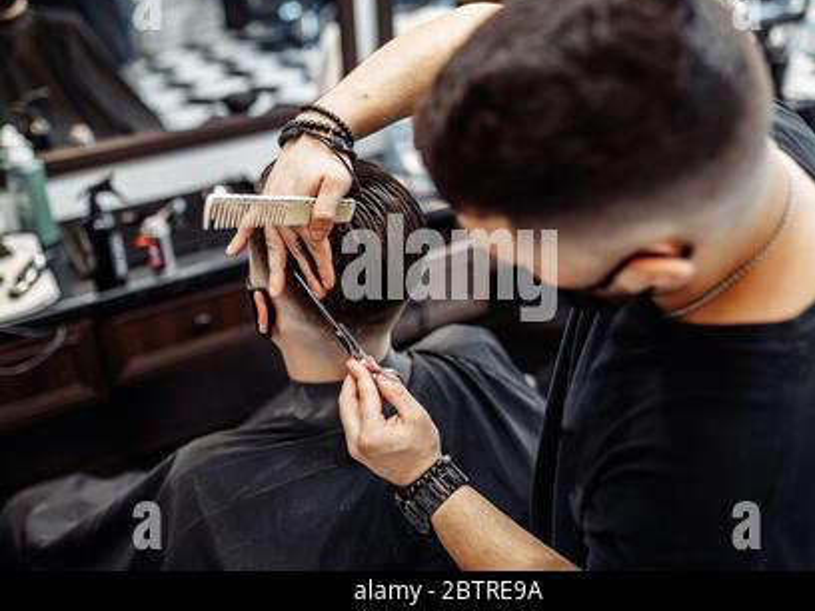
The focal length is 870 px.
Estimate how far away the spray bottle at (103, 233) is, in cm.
218.4
